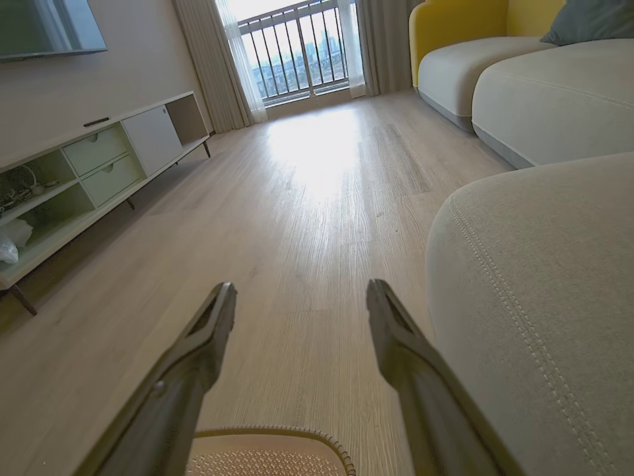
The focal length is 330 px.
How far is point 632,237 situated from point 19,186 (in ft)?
5.74

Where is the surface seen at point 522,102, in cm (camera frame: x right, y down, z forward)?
(64.1, -42.5, 105.3)

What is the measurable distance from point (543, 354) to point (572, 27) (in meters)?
1.63

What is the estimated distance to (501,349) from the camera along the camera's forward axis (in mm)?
297

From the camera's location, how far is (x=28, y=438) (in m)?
0.68

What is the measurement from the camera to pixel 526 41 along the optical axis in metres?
1.54

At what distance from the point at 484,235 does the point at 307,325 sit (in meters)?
0.51

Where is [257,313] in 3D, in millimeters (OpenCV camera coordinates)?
(-158, 201, 871)

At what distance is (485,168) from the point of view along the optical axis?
51.44 inches

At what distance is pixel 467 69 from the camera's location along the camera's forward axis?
1.52m

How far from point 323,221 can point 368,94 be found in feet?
8.24

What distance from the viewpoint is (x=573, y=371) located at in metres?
0.23

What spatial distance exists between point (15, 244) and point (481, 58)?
205.6cm

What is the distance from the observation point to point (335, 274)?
0.95m

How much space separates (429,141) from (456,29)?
1.18 metres

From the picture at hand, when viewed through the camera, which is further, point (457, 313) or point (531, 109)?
point (531, 109)

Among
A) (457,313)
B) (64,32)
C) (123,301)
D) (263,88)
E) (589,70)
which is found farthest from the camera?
(263,88)

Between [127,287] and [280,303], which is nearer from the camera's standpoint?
[280,303]

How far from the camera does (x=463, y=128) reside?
5.429 ft

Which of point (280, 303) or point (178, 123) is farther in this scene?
point (178, 123)

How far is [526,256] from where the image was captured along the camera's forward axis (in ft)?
1.08

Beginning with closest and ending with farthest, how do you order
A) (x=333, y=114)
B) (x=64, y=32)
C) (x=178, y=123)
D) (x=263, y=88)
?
(x=64, y=32)
(x=178, y=123)
(x=333, y=114)
(x=263, y=88)

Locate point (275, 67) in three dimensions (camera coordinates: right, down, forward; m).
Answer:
(-0.422, -1.739, 3.334)
